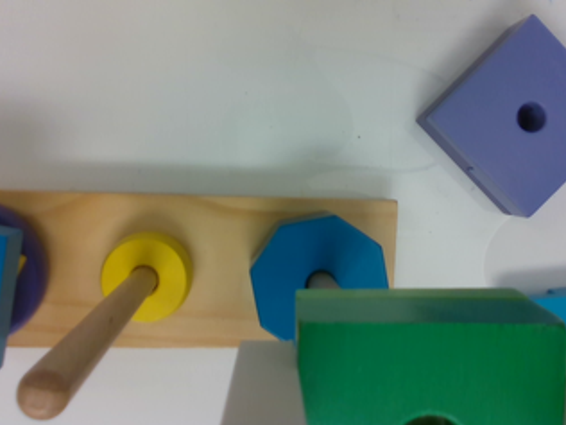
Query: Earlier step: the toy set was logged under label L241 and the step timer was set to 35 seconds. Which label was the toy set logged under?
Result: The toy set was logged under label L241.
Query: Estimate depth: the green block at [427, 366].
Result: 12.6 centimeters.
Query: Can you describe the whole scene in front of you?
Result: A wooden board with upright pegs lies on a white surface, with a yellow round piece and a blue many-sided piece on two of its pegs. A purple square block with a hole in it sits off to the upper right, and a green block is close to the camera at the lower right. Parts of other blue and purple pieces show at the left and right edges.
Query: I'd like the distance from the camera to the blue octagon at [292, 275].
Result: 28.1 centimeters.
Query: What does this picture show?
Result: It shows a close view from above of a wooden peg-stacking toy with colorful pieces on a white surface.
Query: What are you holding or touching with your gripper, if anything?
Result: A green block is close to the camera as if held, but no gripper fingers are clearly visible.
